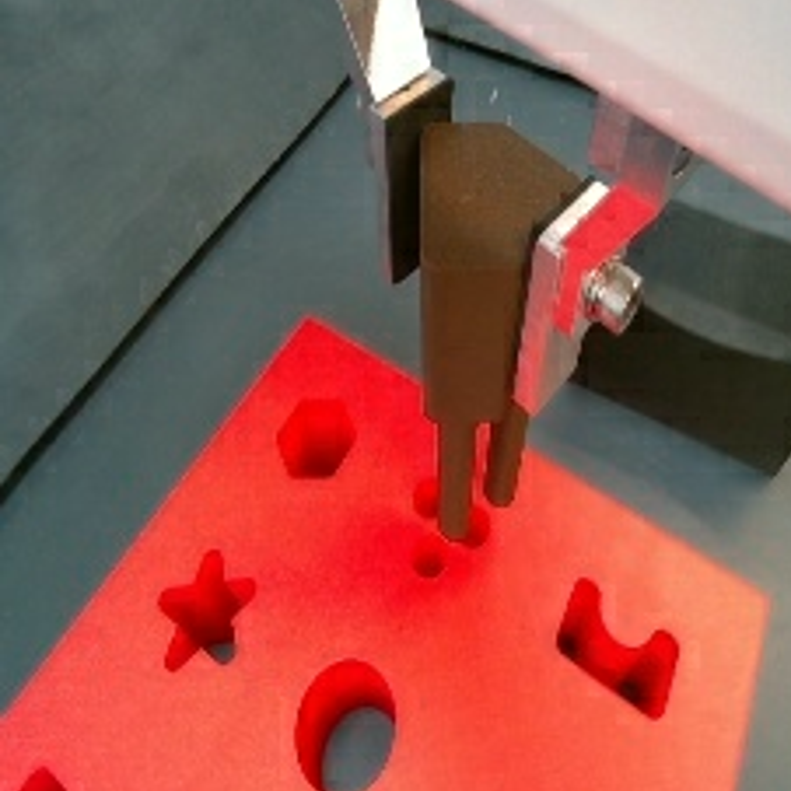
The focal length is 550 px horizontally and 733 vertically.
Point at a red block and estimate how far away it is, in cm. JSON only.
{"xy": [568, 684], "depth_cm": 19.7}
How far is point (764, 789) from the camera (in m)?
0.226
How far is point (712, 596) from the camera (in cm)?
21.1
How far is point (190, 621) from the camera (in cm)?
22.7
